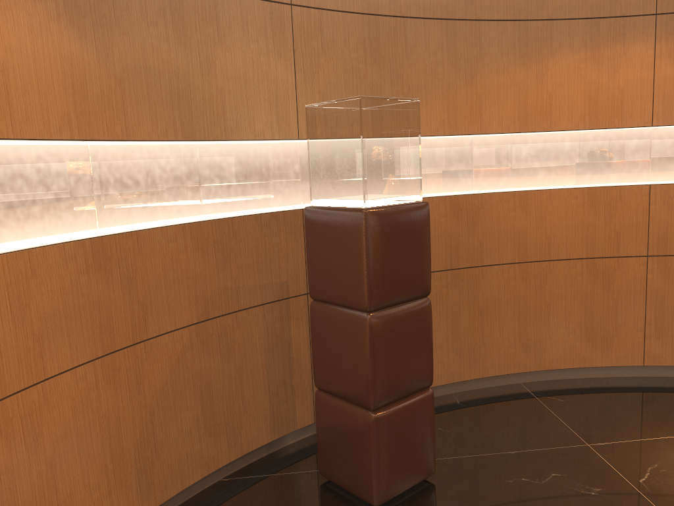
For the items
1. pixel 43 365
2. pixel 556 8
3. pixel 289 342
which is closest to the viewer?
pixel 43 365

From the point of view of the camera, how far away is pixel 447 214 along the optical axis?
13.1 ft

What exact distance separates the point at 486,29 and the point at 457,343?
2.16m

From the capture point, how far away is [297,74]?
11.0 feet

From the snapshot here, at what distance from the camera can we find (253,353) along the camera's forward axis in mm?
3297

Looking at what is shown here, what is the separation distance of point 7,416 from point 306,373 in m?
1.79

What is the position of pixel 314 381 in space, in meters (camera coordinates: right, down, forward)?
(-0.12, 0.68, 3.10)

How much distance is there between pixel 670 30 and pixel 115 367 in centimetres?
406

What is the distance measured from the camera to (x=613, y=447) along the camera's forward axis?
11.2 feet

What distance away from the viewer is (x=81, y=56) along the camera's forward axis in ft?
7.82

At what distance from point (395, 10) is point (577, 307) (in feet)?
8.10

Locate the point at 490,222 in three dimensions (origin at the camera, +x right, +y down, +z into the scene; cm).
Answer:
(108, -22, 411)

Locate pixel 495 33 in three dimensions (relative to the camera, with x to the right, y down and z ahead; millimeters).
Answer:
(1064, -1471, 3924)

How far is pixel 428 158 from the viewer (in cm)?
391

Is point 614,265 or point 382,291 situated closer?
point 382,291

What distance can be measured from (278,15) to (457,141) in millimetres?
1464

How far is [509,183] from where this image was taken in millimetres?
4105

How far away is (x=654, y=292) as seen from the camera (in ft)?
14.0

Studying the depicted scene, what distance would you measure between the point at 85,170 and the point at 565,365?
3.57 metres

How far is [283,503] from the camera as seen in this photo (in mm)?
2998

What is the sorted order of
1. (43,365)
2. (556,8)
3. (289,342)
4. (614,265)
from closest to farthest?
(43,365) < (289,342) < (556,8) < (614,265)

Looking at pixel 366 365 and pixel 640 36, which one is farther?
pixel 640 36

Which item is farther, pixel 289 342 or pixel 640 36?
pixel 640 36
